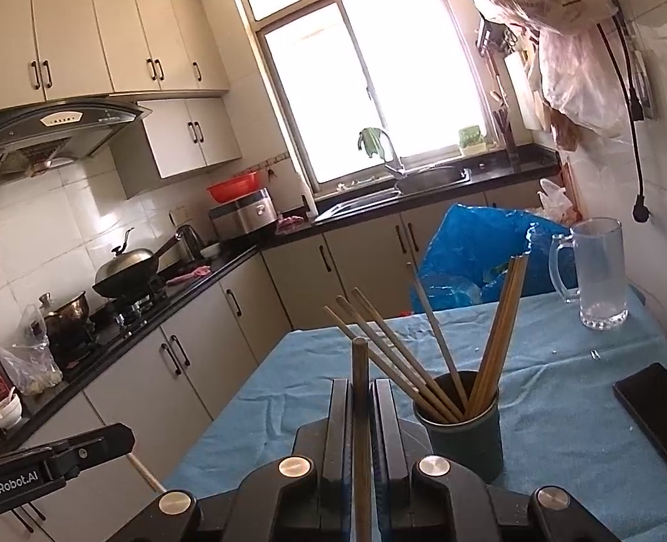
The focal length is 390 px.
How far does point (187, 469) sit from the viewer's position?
49.1 cm

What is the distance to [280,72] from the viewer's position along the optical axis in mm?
2196

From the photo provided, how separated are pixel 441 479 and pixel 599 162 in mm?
1063

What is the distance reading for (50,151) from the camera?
1.17 meters

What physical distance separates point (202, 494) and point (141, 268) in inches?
46.43

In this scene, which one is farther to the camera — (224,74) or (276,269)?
(224,74)

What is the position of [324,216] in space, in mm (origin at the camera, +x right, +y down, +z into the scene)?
(-47, -273, 1921)

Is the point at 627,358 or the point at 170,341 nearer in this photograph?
the point at 627,358

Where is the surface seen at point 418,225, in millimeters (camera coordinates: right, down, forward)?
(360, -194, 1608)

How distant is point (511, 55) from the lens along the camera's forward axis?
139.1 cm

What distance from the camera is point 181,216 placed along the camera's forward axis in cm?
217.9

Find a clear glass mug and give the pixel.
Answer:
(598, 274)

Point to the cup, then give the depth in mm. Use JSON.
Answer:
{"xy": [464, 443], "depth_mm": 301}

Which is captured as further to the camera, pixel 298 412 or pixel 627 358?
pixel 298 412

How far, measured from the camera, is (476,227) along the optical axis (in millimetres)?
892

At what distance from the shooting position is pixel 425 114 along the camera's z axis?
201.3cm

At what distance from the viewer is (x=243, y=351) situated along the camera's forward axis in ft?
5.38

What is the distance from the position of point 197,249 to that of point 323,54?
136.2cm

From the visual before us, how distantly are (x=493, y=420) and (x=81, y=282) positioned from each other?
1.76 meters

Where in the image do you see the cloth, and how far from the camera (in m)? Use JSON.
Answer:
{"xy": [580, 484], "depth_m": 0.269}
